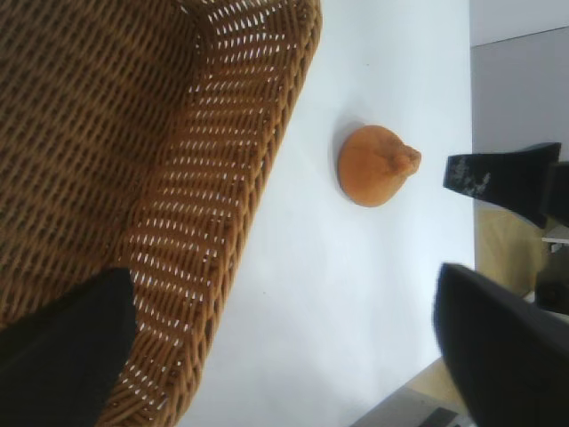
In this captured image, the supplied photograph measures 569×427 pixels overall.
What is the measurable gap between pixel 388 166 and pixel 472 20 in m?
0.476

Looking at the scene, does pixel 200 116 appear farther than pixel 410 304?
No

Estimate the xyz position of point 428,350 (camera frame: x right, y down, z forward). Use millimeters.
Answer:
(185, 200, 620)

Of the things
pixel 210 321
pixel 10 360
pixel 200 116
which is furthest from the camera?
pixel 200 116

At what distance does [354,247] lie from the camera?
1.625 ft

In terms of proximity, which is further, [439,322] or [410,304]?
[410,304]

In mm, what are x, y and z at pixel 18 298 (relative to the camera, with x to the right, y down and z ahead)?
(-147, 52, 251)

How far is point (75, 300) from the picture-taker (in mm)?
99

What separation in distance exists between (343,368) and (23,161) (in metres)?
0.367

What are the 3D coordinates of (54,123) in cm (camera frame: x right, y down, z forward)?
(-13.2, -4.4, 25.9)

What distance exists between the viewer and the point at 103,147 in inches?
11.04

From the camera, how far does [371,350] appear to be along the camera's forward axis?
523 millimetres

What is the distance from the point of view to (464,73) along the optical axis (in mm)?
682

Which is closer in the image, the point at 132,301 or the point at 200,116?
the point at 132,301

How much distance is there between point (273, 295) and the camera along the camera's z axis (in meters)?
0.410

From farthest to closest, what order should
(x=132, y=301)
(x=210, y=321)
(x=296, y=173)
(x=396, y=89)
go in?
(x=396, y=89) → (x=296, y=173) → (x=210, y=321) → (x=132, y=301)

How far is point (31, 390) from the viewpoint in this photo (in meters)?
0.071

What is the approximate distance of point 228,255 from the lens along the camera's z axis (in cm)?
24.2

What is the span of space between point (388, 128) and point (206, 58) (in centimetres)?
27.5

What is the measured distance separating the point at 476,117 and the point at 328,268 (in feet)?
2.048

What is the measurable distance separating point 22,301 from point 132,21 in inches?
7.00

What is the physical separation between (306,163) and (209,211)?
19.0 cm

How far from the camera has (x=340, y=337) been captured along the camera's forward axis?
48.1cm
